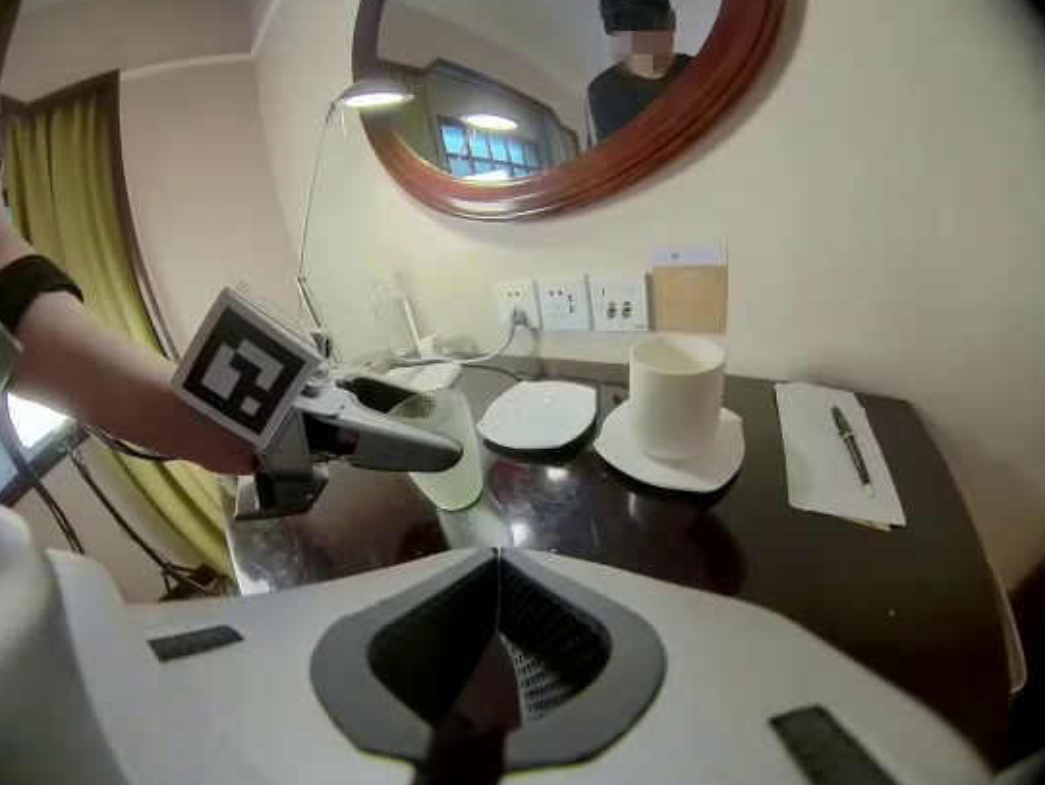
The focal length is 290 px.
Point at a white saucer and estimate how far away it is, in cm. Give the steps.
Location: (534, 414)
Endpoints: (483, 415), (593, 415)
Size in pixels = 593 - 483 = 110 px
True size ≈ 14.0 cm
Distance from the camera = focal length · true size / size in pixels = 290 · 14.0 / 110 = 36.9 cm
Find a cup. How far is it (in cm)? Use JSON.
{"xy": [698, 377], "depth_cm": 19.4}
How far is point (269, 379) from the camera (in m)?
0.130
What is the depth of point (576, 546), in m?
0.207
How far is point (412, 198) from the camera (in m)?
0.544
